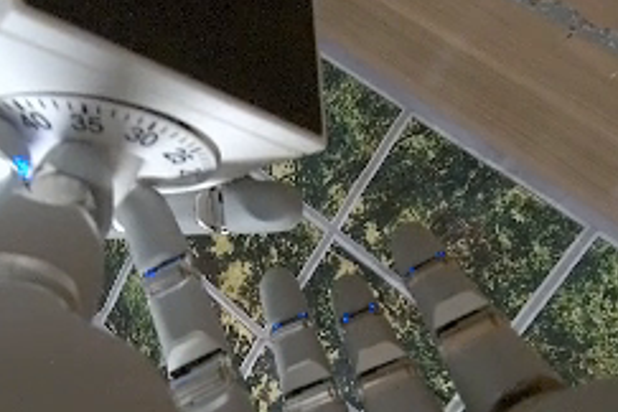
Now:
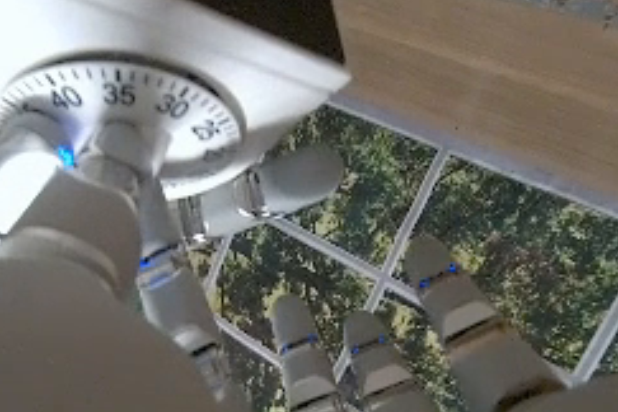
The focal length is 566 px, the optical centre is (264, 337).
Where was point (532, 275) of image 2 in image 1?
[471, 250]
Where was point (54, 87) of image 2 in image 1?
moved
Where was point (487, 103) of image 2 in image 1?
[452, 76]
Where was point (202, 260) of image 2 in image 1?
hidden
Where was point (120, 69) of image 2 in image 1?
moved
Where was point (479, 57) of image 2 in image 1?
[451, 32]
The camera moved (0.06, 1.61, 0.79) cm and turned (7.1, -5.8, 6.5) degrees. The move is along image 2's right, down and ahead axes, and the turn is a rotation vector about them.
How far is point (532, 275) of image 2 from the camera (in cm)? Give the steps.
Match in image 1: (471, 250)
Lens distortion: small, but non-square pixels can throw off triangulation
Estimated depth ≈ 52.0 cm
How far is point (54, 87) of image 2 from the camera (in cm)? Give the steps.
Match in image 1: it moved, so can't triangulate
Estimated depth ≈ 12.6 cm
